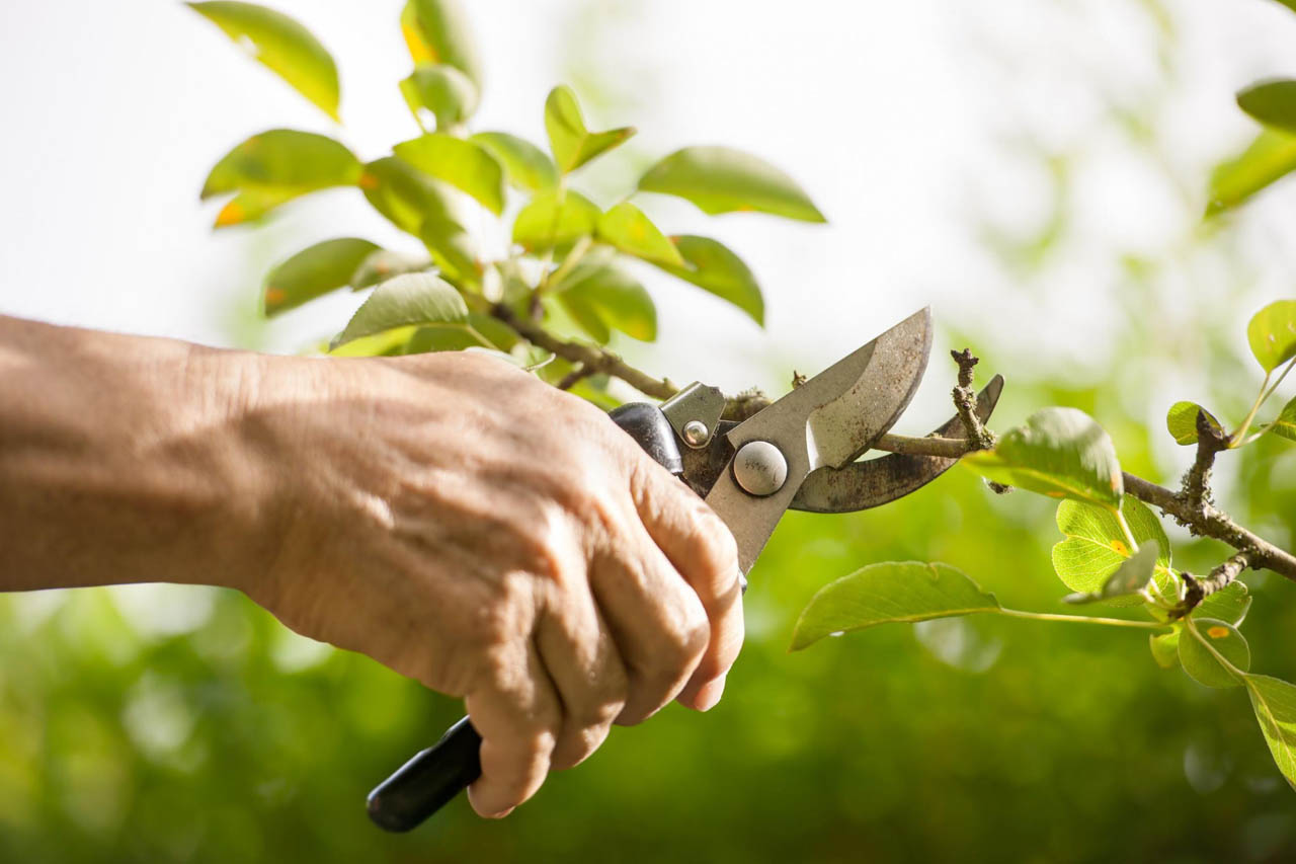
Does the curved metal blade at pixel (823, 425) measure less than 15 mm from side to side? -> no
Compute the depth of the curved metal blade at pixel (823, 425) in camera coordinates. In mm, please. A rough figure will do. Tell me briefly. -> Looks like 410 mm.
The pruning shears at pixel (741, 490) and the curved metal blade at pixel (823, 425): which is the larger item? Tell me briefly. -> The pruning shears, in real size.
